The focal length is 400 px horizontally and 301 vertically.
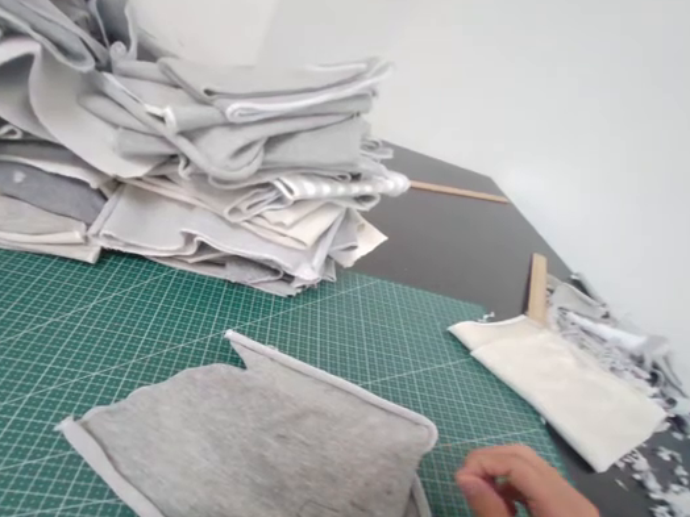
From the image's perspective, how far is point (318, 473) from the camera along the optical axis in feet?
0.767

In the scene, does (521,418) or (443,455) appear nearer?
(443,455)

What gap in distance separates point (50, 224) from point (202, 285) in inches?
5.75

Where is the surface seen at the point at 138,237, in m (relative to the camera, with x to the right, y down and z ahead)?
(-0.187, -0.027, 0.354)

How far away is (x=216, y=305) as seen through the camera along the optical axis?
0.362 metres

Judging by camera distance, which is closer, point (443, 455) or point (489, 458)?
point (489, 458)

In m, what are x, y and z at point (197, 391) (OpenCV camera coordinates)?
(-0.109, 0.129, 0.269)

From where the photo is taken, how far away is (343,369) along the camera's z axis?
357mm

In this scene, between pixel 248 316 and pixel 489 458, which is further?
pixel 248 316

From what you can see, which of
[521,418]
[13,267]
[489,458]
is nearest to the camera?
[489,458]

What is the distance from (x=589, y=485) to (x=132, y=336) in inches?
17.60

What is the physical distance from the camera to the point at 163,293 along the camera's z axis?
1.141ft

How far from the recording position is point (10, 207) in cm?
31.4

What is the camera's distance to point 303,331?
0.382m

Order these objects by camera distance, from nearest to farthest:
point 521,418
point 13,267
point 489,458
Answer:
point 489,458 < point 13,267 < point 521,418

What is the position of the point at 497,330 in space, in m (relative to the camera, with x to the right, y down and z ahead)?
(0.176, 0.115, 0.503)

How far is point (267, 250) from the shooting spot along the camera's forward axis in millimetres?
374

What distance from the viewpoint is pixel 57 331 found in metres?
0.264

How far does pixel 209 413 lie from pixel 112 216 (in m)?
0.246

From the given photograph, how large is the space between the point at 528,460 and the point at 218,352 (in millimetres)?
236

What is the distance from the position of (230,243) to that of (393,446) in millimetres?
258

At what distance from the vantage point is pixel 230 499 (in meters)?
0.200

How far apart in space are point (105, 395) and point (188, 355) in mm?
75
